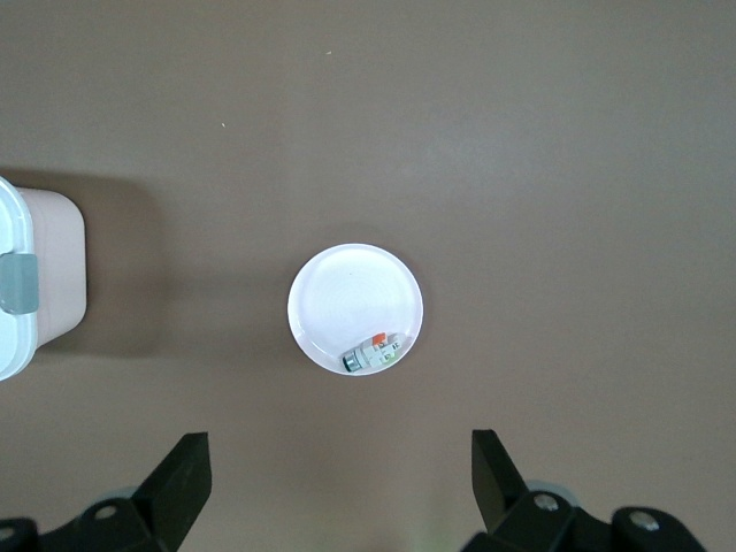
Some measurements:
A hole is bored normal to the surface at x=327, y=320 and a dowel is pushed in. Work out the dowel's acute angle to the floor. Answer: 87 degrees.
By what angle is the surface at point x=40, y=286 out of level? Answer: 70 degrees.
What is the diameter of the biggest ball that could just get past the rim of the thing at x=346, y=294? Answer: 6.6 inches.
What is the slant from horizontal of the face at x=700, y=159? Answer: 0 degrees.
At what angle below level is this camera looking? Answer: 81 degrees.
